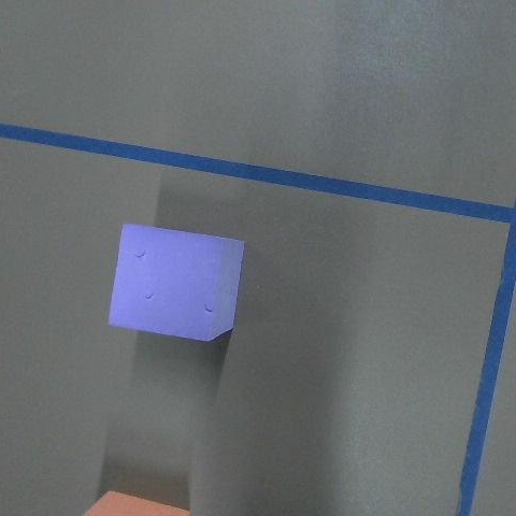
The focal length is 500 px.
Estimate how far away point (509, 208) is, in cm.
32.3
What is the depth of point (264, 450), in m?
0.342
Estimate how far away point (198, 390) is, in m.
0.347
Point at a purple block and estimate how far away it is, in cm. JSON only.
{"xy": [176, 280], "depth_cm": 28.6}
